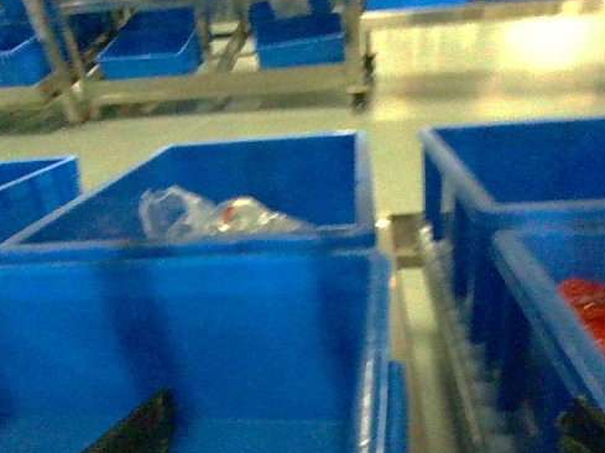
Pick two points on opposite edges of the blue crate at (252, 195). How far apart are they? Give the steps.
Real span ≈ 35.5 cm
Opposite edges: (62, 208), (372, 188)
Apparent span = √((372 − 62)² + (208 − 188)²) = 311 px
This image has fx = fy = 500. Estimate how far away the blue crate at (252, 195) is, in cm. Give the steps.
Distance from the camera = focal length × real span / apparent span = 500 × 35.5 / 311 = 57.1 cm
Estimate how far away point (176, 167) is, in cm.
86.2
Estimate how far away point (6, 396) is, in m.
0.483
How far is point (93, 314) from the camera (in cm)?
42.0
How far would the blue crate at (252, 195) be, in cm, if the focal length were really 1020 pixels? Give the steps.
Distance from the camera = focal length × real span / apparent span = 1020 × 35.5 / 311 = 116.4 cm
